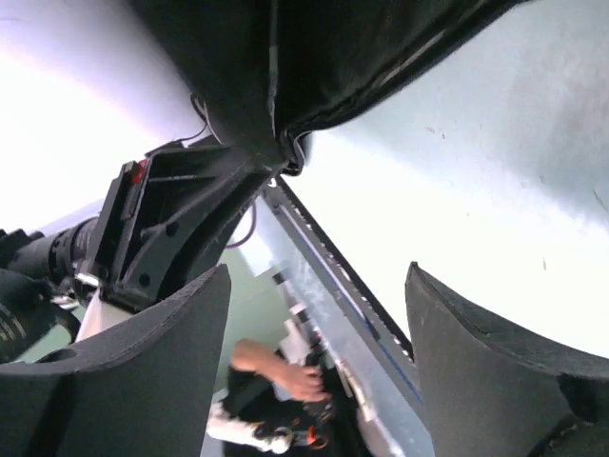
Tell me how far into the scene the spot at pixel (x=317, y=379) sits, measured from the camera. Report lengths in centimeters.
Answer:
about 113 cm
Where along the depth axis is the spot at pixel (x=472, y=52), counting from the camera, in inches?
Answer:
about 5 in
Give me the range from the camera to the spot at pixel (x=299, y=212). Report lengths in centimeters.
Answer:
about 50 cm
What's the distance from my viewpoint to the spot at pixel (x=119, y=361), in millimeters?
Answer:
about 70 mm
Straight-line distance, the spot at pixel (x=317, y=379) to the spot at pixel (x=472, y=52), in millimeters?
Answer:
about 1108 mm
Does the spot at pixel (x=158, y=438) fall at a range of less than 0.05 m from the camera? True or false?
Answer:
false
